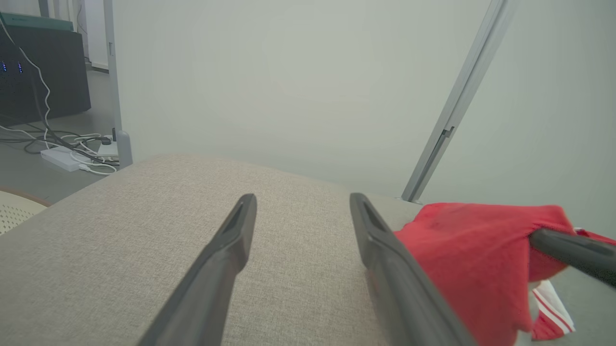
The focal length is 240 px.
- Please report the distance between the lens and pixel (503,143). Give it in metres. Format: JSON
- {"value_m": 0.700}
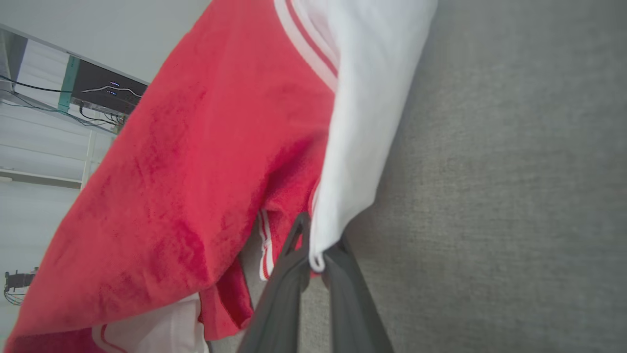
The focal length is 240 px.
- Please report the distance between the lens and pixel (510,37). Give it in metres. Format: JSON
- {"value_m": 0.097}
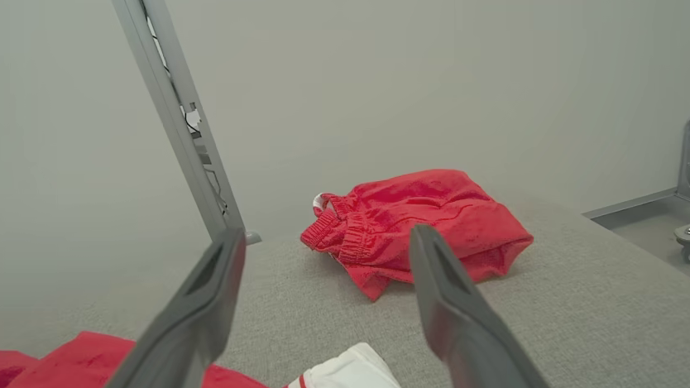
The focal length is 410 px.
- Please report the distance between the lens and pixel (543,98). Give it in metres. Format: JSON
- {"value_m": 0.782}
